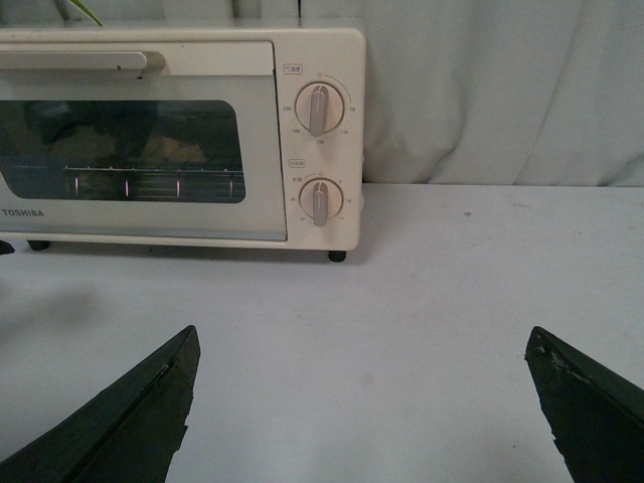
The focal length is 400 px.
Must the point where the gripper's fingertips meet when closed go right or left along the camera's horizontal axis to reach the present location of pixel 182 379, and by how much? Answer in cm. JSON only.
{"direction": "left", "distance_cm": 3.9}

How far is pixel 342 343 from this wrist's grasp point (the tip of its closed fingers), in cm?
21.1

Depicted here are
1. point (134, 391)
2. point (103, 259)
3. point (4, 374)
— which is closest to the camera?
point (134, 391)

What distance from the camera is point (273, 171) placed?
1.073ft

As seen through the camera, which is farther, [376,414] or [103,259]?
[103,259]

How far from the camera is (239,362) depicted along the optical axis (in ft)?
0.948

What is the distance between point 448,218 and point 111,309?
36.5cm

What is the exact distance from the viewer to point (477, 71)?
0.461m

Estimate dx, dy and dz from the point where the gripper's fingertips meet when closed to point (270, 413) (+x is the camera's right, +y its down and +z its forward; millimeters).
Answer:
(-41, 83, 153)

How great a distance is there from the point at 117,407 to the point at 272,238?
0.293 metres

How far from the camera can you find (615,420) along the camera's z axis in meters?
0.073

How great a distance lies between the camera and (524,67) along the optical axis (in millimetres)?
454

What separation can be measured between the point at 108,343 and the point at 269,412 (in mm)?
143

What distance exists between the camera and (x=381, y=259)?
15.86 inches

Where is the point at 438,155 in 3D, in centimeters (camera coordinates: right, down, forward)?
(15.2, -11.9, 52.4)

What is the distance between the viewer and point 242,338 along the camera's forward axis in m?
0.309

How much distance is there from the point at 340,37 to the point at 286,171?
0.106 meters

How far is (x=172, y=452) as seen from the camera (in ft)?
0.283

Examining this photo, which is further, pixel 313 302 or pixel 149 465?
pixel 313 302

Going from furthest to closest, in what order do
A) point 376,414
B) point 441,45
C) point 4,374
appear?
point 441,45, point 4,374, point 376,414

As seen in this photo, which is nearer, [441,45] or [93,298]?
[93,298]

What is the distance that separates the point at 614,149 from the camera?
1.671ft

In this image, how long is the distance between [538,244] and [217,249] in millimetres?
340

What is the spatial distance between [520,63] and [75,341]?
523 millimetres

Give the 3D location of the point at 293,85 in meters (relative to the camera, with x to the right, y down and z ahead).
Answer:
(-0.021, -0.116, 0.287)

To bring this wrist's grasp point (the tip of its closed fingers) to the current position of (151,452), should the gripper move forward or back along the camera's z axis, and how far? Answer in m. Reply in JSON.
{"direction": "back", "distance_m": 0.023}

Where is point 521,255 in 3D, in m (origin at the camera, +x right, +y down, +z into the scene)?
(0.204, 0.009, 0.409)
